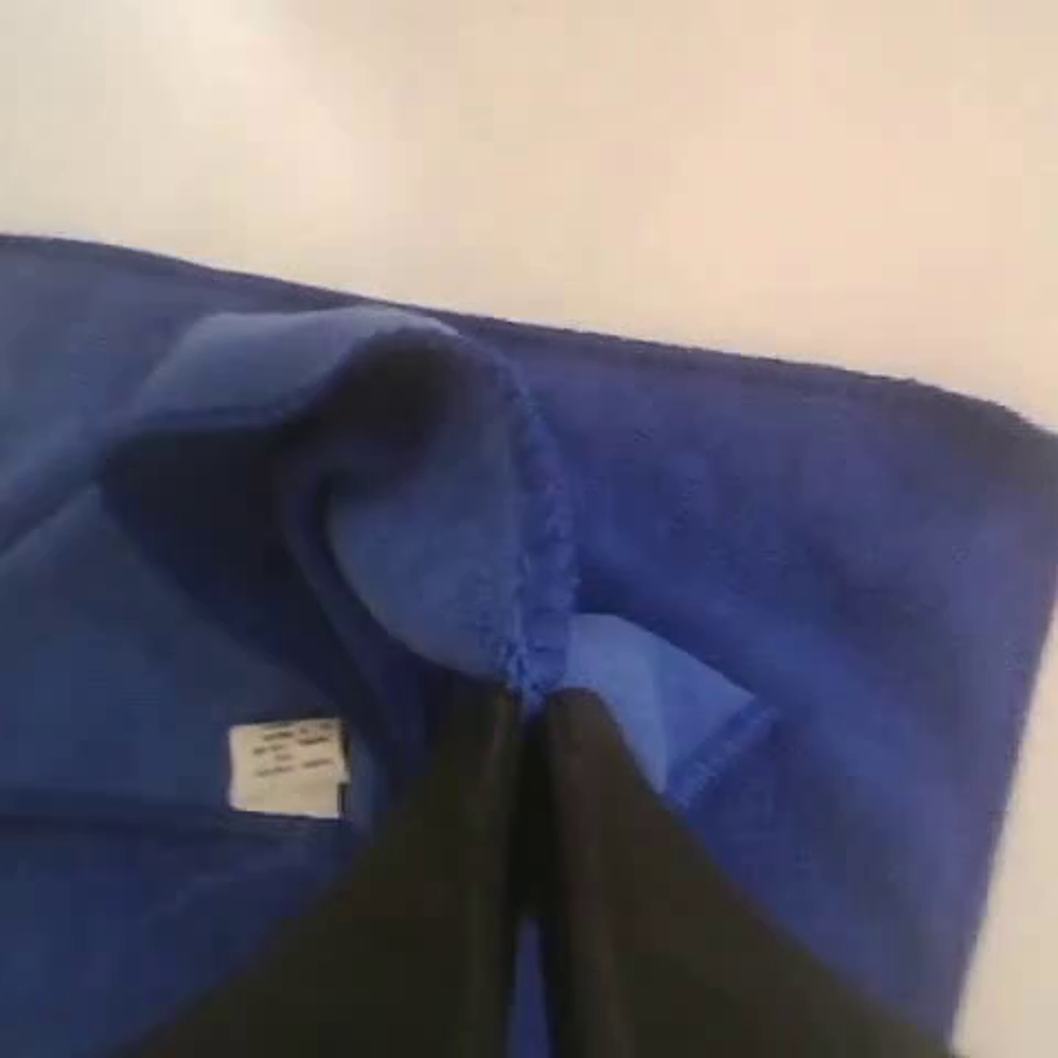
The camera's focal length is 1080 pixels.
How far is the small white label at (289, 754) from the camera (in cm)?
22.1
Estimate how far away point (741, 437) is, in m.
0.225
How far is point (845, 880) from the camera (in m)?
0.199
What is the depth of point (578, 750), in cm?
9.9
